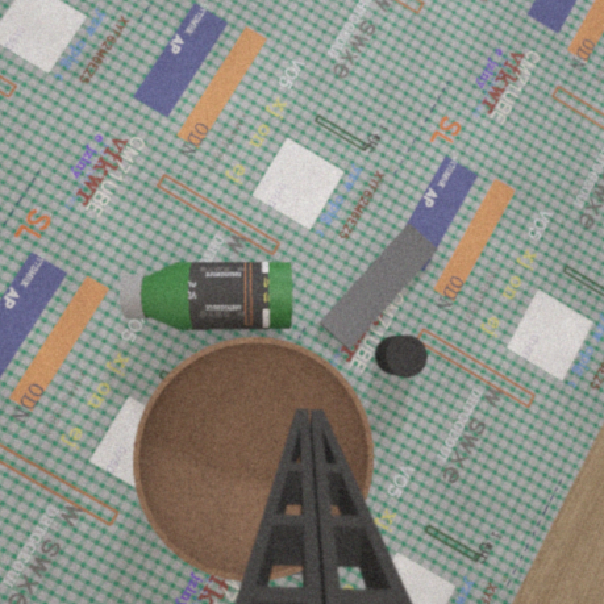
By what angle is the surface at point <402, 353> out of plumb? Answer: 90°.
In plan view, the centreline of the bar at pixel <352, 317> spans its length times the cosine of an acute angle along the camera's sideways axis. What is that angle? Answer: 48°.
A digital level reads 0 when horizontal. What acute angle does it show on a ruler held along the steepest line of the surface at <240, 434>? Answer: 0°.
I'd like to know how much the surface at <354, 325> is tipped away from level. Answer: 0°.
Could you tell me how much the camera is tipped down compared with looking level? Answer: 81°.
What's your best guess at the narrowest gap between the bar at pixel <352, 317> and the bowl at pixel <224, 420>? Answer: 3.6 cm.
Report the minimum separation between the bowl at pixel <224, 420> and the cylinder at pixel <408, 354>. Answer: 3.7 cm.
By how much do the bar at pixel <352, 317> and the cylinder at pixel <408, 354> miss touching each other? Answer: 1.4 cm.
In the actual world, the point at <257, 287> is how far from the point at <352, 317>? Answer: 8.1 cm.
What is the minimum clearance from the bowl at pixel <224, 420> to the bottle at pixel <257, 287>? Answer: 1.1 cm.
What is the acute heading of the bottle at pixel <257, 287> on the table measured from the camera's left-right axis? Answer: 1°.
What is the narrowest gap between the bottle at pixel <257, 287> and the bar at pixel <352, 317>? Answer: 2.3 cm.
